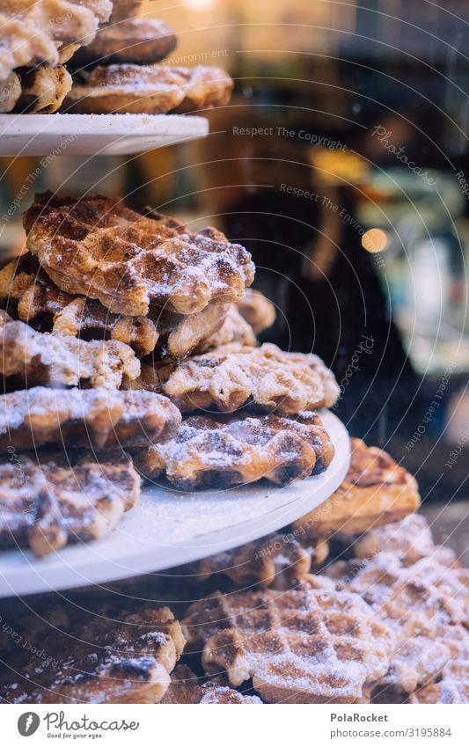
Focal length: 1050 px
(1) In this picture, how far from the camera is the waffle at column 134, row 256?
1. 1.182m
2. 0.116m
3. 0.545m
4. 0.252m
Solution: 3
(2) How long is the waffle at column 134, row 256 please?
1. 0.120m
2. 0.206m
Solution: 1
